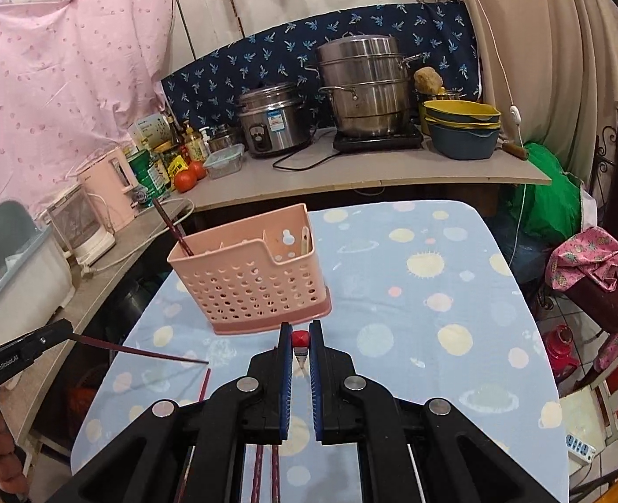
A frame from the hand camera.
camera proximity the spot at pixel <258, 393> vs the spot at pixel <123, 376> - the spot at pixel <258, 393>
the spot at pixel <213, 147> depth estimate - 111.2 cm
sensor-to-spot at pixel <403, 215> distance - 53.4 cm
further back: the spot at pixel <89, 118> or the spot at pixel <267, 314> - the spot at pixel <89, 118>
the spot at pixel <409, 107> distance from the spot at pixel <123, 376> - 100.8 cm
